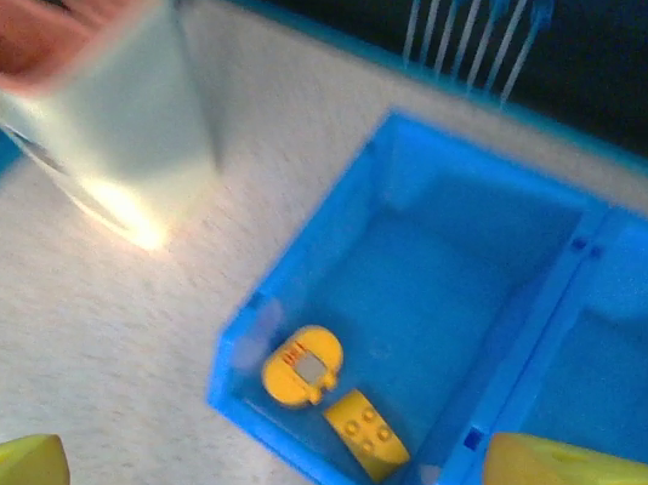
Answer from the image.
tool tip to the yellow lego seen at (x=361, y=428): 10 in.
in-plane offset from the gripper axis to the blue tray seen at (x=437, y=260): 6 in right, then 3 in down.
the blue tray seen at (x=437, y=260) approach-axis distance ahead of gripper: 12 in.
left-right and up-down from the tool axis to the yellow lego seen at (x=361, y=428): 3 in right, then 7 in down.
